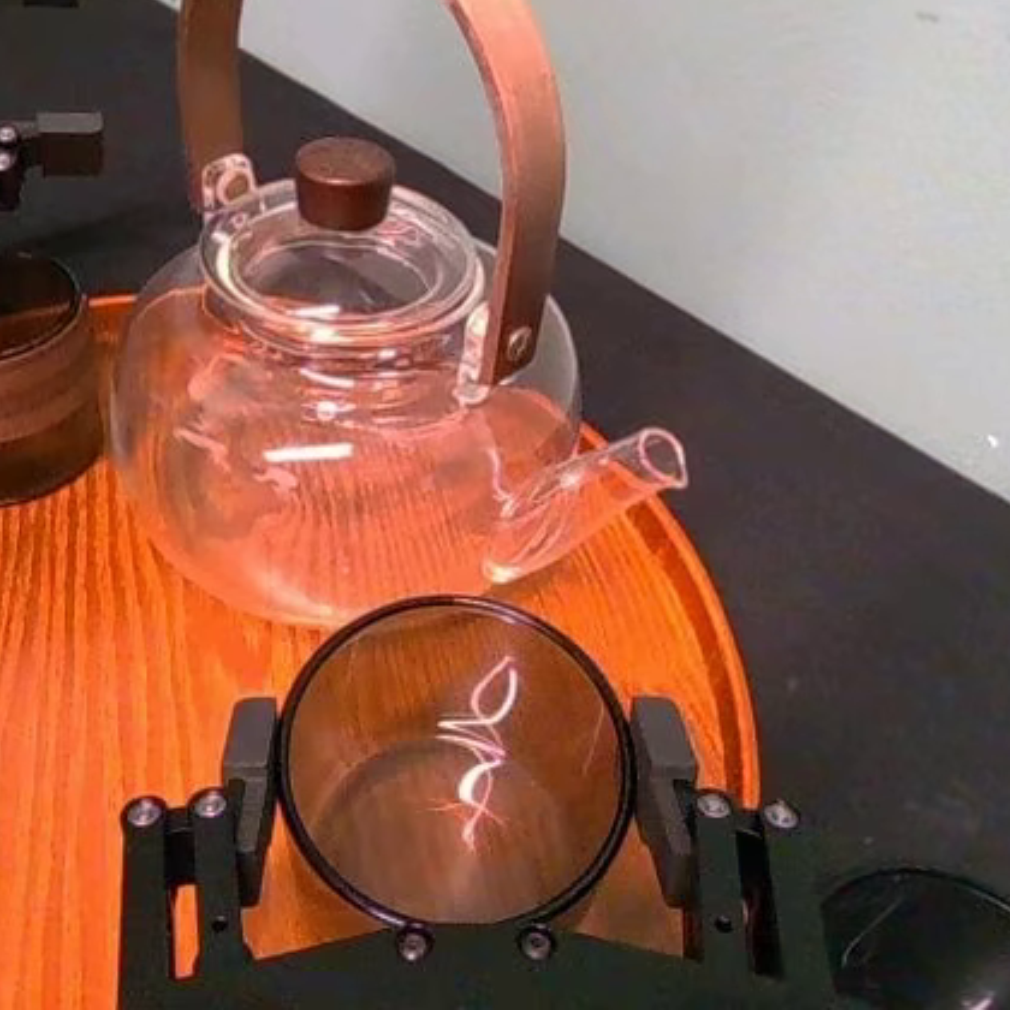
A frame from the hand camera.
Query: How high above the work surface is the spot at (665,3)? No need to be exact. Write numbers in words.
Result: twelve centimetres
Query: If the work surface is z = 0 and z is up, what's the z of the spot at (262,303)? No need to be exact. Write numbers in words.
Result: nine centimetres
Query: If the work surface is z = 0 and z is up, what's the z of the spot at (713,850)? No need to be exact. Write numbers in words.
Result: ten centimetres
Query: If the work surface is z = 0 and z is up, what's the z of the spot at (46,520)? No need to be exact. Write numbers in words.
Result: zero centimetres
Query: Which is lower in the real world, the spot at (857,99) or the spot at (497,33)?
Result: the spot at (857,99)
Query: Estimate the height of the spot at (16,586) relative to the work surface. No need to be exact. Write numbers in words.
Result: zero centimetres
